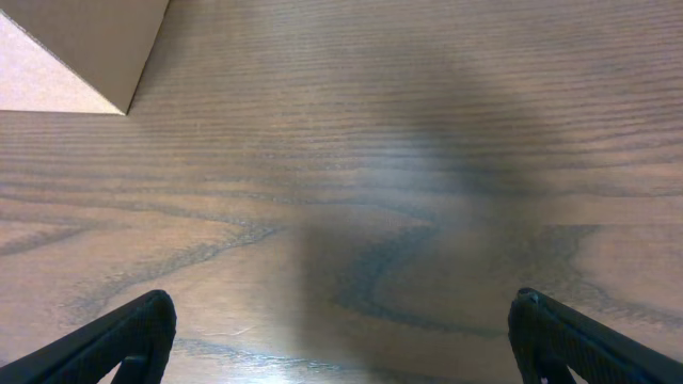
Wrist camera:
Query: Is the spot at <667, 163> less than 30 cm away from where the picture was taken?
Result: Yes
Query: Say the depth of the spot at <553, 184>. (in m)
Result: The spot at <553, 184> sits about 0.181 m away.
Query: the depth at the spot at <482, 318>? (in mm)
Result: Depth: 161 mm.
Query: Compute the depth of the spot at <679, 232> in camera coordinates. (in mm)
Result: Its depth is about 166 mm.
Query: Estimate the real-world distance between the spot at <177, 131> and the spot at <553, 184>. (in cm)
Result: Approximately 21.9 cm.
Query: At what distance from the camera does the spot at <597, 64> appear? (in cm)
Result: The spot at <597, 64> sits about 20.5 cm away.
